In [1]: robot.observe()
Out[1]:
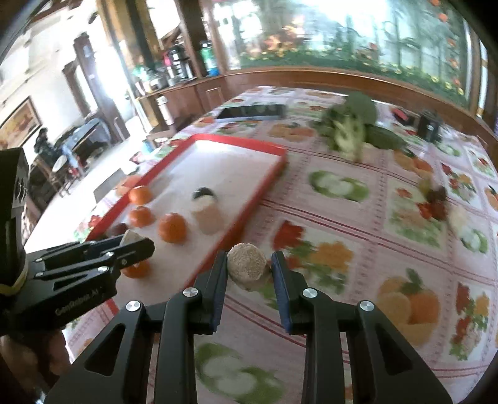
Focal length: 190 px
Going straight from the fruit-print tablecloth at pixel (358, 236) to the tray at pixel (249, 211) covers 124mm.
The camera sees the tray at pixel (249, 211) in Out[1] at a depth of 213mm.
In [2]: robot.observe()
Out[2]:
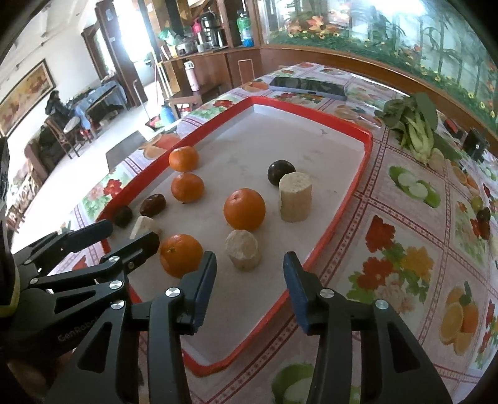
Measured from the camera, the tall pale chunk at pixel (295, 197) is 148mm away.
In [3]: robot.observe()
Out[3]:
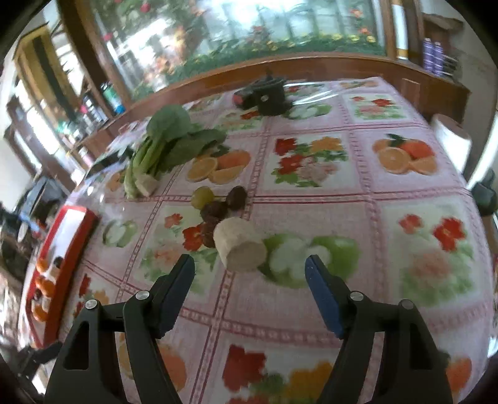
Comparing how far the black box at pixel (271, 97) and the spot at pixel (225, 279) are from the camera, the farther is the black box at pixel (271, 97).
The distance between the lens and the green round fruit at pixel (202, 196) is 194mm.
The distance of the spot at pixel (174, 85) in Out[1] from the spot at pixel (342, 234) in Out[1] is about 1662mm.
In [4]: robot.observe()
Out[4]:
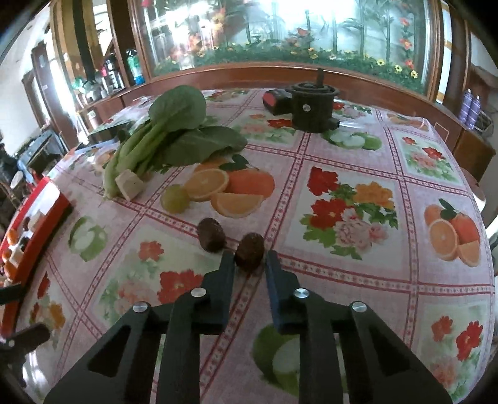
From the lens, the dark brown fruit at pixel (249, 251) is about 122mm away.
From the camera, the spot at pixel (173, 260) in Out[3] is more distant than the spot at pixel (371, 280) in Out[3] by 61mm.
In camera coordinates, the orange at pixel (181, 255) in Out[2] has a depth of 132mm.
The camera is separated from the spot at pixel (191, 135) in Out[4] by 230mm.
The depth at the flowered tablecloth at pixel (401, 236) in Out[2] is 142mm.
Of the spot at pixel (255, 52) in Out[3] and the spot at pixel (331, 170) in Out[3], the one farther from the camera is the spot at pixel (255, 52) in Out[3].
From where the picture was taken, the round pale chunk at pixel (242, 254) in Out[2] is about 135mm away.
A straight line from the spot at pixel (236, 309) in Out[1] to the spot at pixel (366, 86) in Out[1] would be 1227mm long.
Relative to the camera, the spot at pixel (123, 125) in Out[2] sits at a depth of 2369mm.
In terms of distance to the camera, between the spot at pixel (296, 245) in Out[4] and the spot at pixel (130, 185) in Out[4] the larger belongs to the spot at pixel (130, 185) in Out[4].
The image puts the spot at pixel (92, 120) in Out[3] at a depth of 1192mm.
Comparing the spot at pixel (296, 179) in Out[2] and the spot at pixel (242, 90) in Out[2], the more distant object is the spot at pixel (242, 90) in Out[2].
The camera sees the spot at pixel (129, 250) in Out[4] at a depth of 141mm.
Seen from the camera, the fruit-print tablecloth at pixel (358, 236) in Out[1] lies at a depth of 179mm.
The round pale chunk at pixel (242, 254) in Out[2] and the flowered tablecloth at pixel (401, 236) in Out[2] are 155mm apart.
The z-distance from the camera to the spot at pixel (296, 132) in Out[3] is 248mm.
